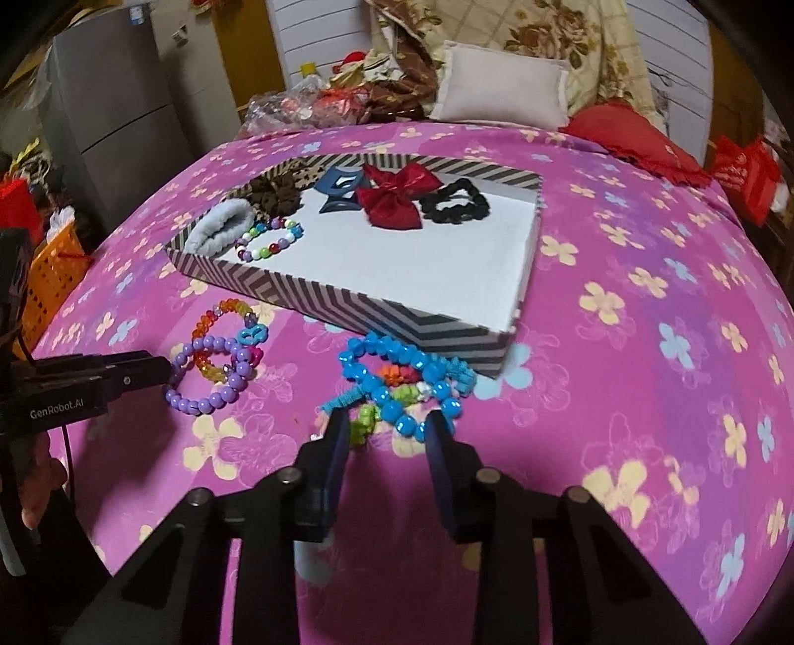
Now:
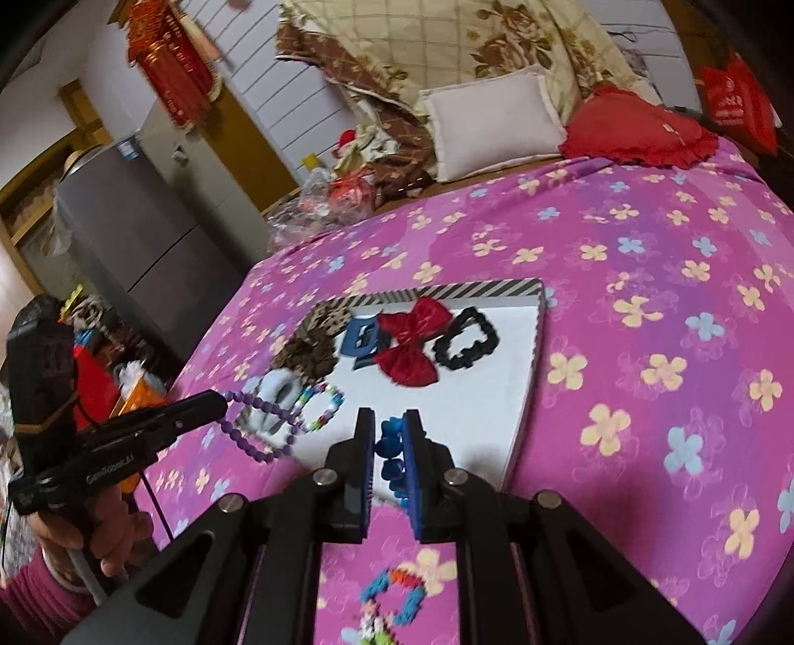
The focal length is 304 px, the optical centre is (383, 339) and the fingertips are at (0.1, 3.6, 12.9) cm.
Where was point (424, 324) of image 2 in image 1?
[413, 182]
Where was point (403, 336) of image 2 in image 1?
[389, 185]
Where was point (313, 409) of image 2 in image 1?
[264, 241]
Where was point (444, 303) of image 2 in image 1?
[436, 175]
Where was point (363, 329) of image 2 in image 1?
[341, 181]
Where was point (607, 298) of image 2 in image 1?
[594, 219]
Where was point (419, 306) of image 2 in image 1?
[409, 168]
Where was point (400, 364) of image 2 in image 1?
[381, 206]
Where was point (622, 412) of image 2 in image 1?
[615, 295]
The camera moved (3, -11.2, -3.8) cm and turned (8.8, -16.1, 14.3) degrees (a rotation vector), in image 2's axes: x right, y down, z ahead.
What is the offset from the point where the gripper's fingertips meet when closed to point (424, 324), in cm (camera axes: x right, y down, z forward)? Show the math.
Same point in image 1: (413, 182)
Lens distortion: too large to triangulate
Depth by eye ≈ 32.3 cm
Right of the camera = (x - centre x) · depth / focal length = (424 - 383) · 32.3 / 304 = 4.4 cm
Down from the camera = (y - centre y) · depth / focal length = (324 - 339) · 32.3 / 304 = -1.6 cm
Offset = (right, down, depth) - fingertips = (4.4, -1.6, 32.3) - (0.1, 3.6, 12.9) = (4.3, -5.2, 19.4) cm
If I closed now, would that point be between the fingertips? no
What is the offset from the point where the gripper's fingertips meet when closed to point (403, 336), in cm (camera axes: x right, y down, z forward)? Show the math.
Same point in image 1: (389, 185)
Lens distortion: too large to triangulate
Depth by eye ≈ 32.5 cm
Right of the camera = (x - centre x) · depth / focal length = (403 - 383) · 32.5 / 304 = 2.1 cm
Down from the camera = (y - centre y) · depth / focal length = (336 - 339) · 32.5 / 304 = -0.3 cm
Offset = (right, down, depth) - fingertips = (2.1, -0.3, 32.5) - (0.1, 3.6, 12.9) = (2.0, -3.9, 19.6) cm
If I closed now, would that point be between the fingertips? no
